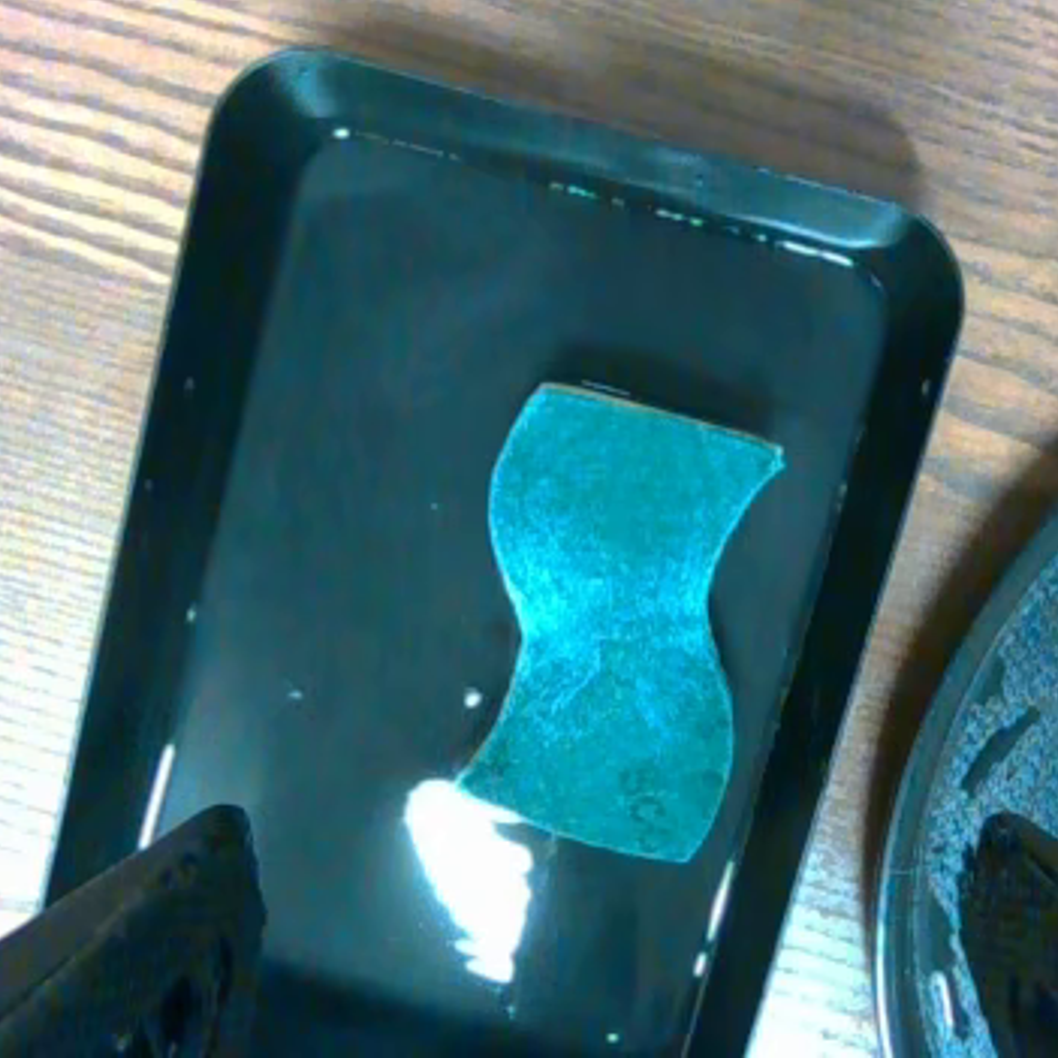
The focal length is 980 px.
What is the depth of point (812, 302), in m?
0.275
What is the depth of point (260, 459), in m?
0.280
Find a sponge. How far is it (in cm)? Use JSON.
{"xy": [613, 652], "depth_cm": 25.7}
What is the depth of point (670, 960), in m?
0.293
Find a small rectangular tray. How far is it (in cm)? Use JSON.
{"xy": [218, 516], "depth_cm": 28.0}
